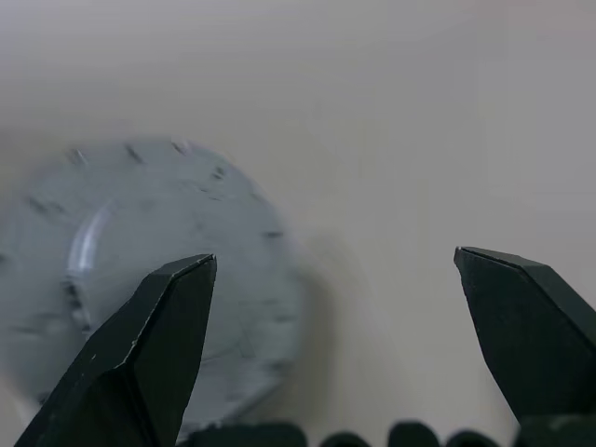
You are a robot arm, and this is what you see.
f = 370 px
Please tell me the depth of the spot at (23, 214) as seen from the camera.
about 3.5in
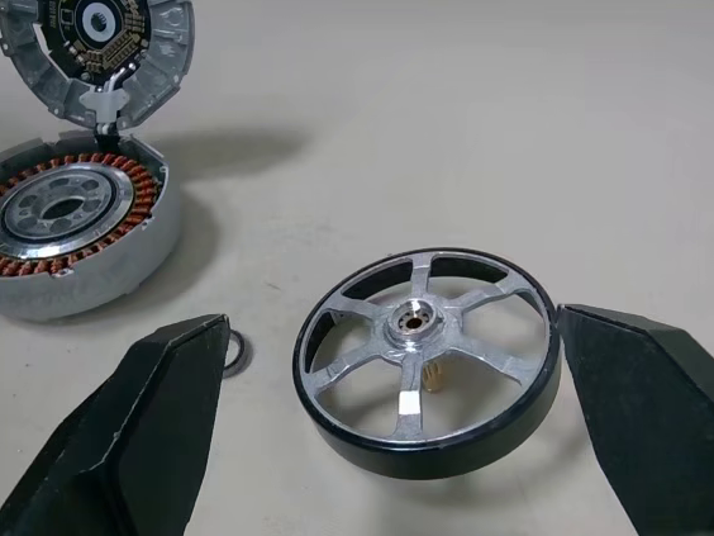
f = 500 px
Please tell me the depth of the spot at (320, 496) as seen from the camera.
about 5.8in
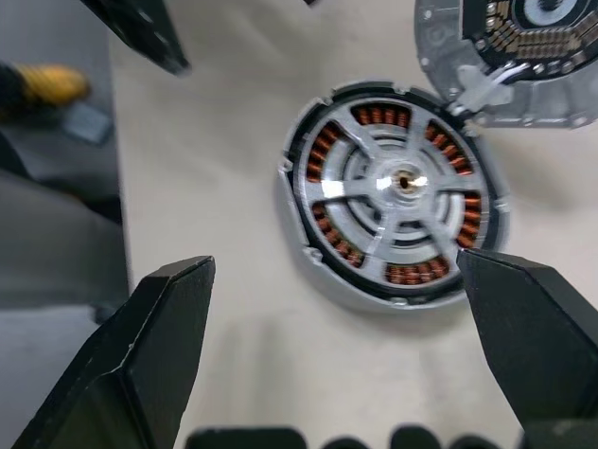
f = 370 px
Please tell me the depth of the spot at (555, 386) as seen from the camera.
about 2.7in
